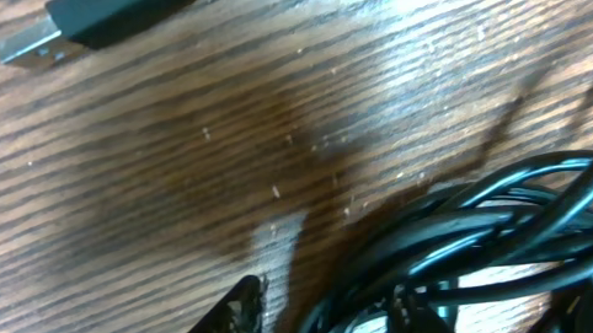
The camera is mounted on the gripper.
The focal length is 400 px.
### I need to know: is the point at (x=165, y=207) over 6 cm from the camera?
Yes.

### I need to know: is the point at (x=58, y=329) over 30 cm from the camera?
No.

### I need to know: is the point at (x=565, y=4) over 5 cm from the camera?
Yes.

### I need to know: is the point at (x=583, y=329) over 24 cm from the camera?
No.

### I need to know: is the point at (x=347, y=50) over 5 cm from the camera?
Yes.

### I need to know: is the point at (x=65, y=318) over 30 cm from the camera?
No.

